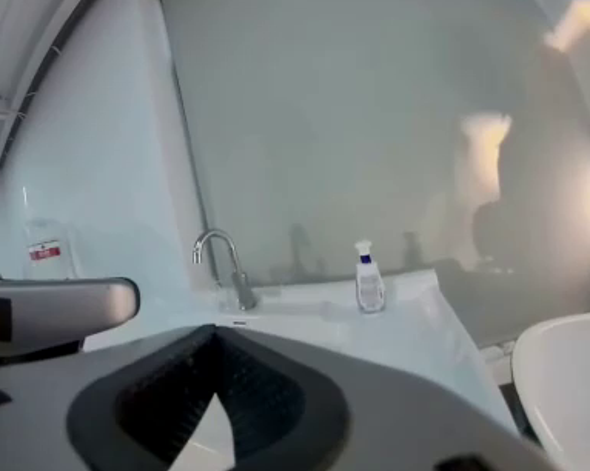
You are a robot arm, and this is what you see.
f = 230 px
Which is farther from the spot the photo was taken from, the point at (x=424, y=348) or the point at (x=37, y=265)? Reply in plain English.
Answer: Between the point at (x=424, y=348) and the point at (x=37, y=265), the one lying at greater depth is the point at (x=37, y=265).
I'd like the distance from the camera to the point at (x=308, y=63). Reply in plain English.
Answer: Measured from the camera, the point at (x=308, y=63) is 678 mm away.
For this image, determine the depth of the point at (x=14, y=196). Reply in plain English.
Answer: The point at (x=14, y=196) sits 1449 mm from the camera.
